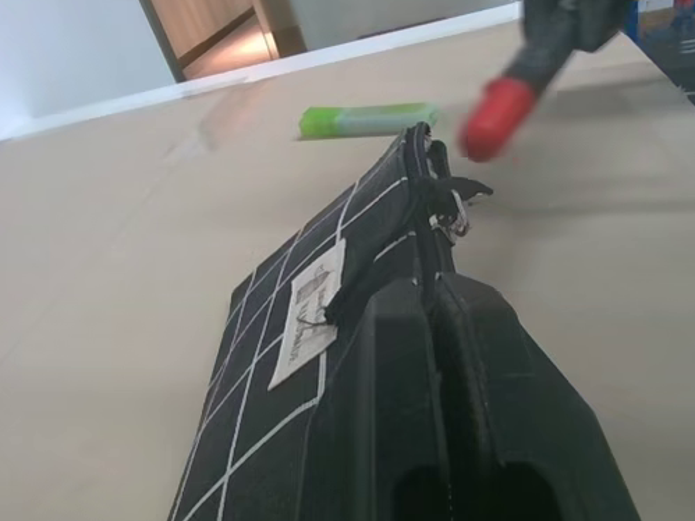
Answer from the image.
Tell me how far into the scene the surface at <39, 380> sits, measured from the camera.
Roughly 29.3 cm.
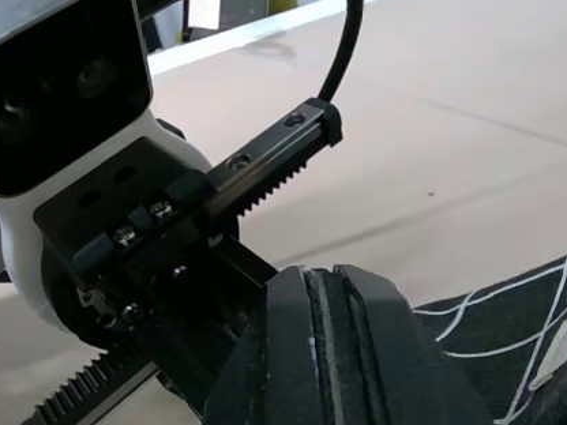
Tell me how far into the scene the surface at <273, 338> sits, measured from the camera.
Roughly 6.9 cm.
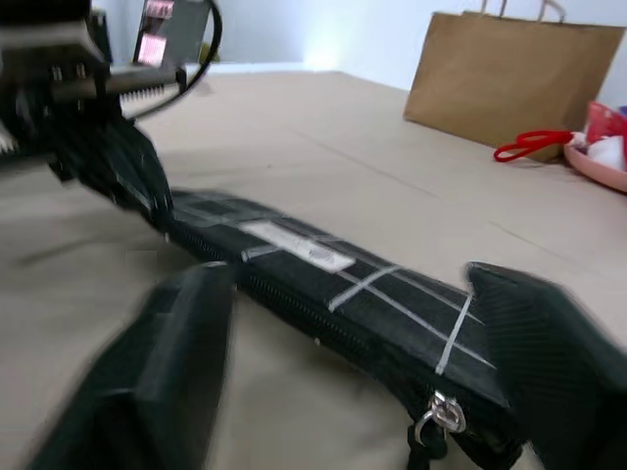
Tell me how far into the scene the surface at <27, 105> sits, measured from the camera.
Roughly 17.6 cm.
